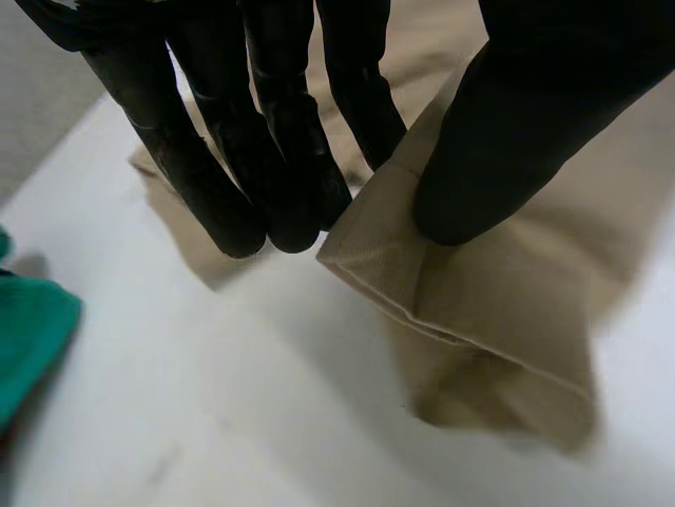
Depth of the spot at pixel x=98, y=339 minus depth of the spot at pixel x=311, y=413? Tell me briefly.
102 mm more distance.
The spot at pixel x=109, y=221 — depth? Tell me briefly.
Approximately 434 mm.
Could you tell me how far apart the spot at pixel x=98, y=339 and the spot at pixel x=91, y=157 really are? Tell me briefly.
About 310 mm apart.
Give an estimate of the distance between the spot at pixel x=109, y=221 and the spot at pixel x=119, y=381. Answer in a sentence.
It's about 199 mm.
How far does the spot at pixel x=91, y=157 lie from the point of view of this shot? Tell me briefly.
541 mm.
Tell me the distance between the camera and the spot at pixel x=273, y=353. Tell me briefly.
Approximately 268 mm.
